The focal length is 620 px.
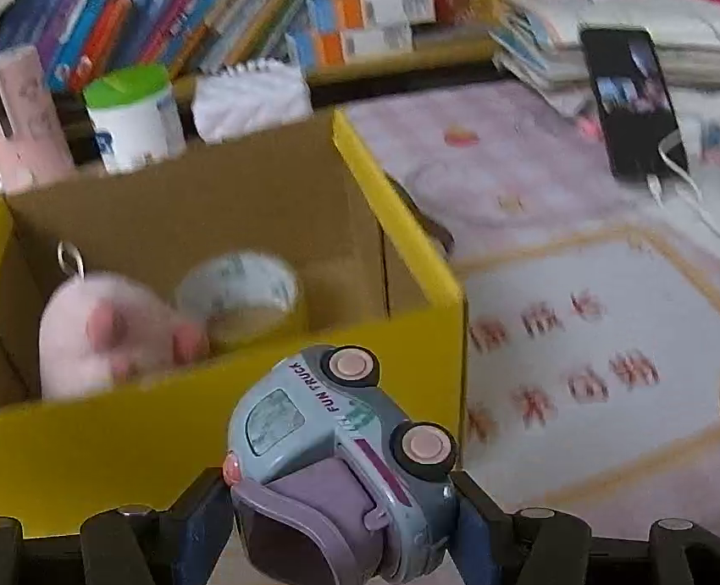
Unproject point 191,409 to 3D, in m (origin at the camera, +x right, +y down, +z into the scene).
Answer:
(-0.066, 0.045, 0.238)

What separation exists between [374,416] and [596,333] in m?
0.31

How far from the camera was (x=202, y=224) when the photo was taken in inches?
16.80

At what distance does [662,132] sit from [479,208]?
0.19 m

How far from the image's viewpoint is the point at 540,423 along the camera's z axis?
34.1cm

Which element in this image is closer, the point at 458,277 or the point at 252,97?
the point at 458,277

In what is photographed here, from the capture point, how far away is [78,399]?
22.1 centimetres

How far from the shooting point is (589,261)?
455mm

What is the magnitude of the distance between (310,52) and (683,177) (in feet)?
1.46

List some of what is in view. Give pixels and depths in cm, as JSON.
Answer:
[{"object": "box", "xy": [203, 441], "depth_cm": 25.2}, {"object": "pink plush keychain", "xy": [102, 339], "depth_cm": 28.6}, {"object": "tape roll", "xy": [241, 297], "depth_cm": 43.4}, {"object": "phone", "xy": [635, 102], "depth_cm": 52.4}]

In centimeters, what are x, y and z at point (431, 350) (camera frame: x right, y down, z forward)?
(2.9, 2.3, 25.5)

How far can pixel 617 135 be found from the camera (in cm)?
51.9

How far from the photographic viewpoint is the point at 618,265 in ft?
1.46

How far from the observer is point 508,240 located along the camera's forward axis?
483mm

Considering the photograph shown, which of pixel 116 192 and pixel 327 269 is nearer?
pixel 116 192

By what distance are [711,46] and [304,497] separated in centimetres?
64.2

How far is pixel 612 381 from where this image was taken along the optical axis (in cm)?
36.0
